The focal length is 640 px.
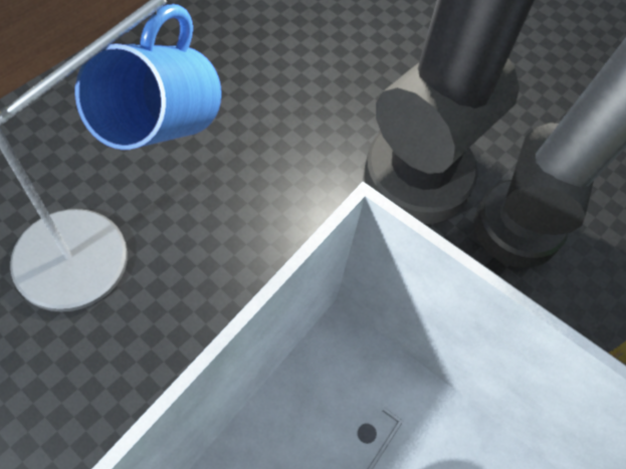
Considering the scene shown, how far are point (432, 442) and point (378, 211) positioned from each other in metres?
0.266

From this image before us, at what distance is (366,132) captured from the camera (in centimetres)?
82.9

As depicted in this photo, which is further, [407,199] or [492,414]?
[407,199]

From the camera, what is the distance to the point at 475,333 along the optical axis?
0.561 metres

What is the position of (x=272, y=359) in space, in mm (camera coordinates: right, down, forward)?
(-39, 121, 623)

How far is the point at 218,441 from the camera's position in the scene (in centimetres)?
63.0

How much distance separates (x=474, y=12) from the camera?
1.724 feet

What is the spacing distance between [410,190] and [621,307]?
27.6 cm

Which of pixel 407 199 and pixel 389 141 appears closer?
pixel 389 141

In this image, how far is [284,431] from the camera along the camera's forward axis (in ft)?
2.099

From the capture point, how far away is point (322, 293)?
626mm

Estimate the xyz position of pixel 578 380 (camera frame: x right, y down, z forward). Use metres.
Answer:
(0.208, 0.114, 0.505)

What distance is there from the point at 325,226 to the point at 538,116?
0.487 metres

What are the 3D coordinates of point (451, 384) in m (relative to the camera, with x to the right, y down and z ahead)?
(0.144, 0.156, 0.668)

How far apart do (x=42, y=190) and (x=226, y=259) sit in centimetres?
23.4

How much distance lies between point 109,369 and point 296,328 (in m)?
0.200

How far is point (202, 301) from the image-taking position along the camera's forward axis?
0.702 metres

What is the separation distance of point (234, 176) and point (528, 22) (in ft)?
1.662

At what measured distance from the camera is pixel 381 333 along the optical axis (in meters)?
0.696

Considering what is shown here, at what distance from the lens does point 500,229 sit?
73.3 centimetres
